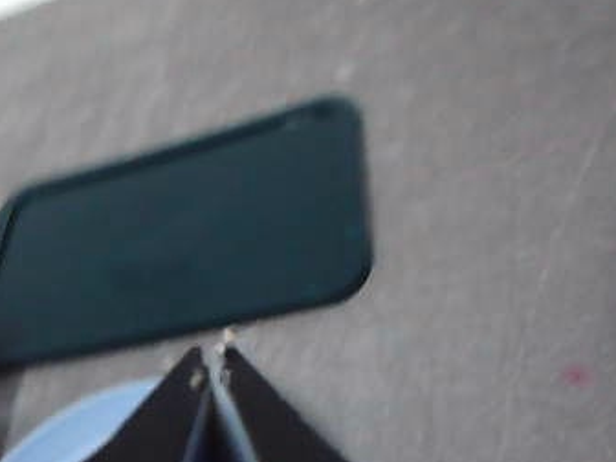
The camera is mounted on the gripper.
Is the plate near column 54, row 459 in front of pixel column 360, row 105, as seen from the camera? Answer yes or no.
Yes.

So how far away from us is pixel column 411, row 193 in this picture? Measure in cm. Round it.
46 centimetres.

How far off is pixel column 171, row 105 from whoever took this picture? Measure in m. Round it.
0.59 metres.

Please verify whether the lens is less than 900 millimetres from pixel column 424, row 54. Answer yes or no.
Yes.

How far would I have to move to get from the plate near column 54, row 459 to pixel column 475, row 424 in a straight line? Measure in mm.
202 millimetres.

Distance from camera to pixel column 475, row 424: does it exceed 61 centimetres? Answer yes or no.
No.

